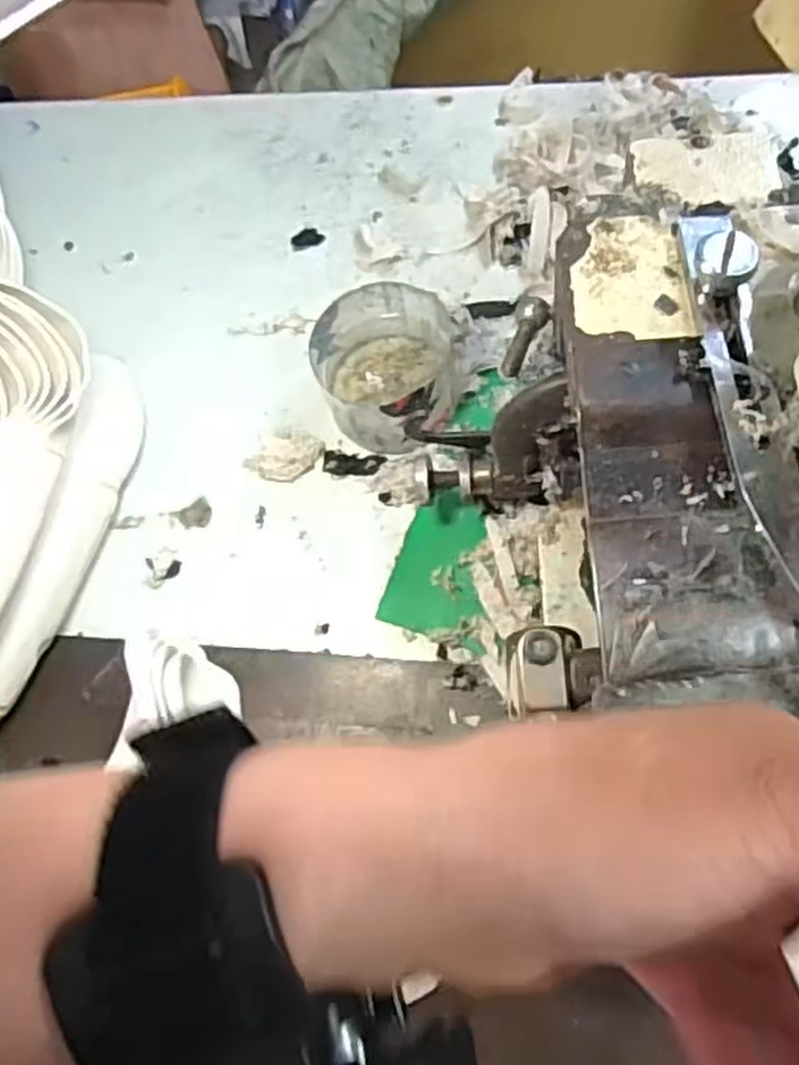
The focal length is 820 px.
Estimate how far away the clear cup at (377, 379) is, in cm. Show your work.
Edges: (386, 281), (386, 456)
Real span ≈ 8.8 cm
Apparent span = 456 - 281 = 175 px
Depth = focal length × real span / apparent span = 820 × 8.8 / 175 = 41.2 cm
